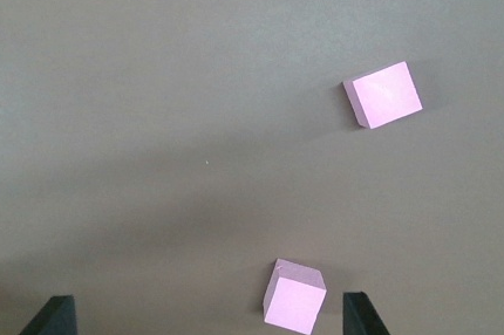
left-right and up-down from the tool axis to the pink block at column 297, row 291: Right by 8 centimetres / down by 17 centimetres.
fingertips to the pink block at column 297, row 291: 41 centimetres.
